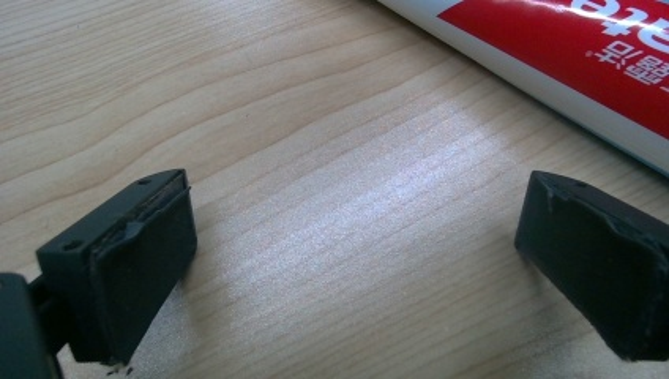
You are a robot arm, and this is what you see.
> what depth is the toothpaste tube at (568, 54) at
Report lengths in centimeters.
9.9 cm
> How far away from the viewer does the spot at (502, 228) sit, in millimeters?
104 mm
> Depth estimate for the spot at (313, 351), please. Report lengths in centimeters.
9.0 cm
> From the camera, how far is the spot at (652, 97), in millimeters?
91 mm
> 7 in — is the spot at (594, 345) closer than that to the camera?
Yes
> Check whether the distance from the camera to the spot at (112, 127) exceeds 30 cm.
No
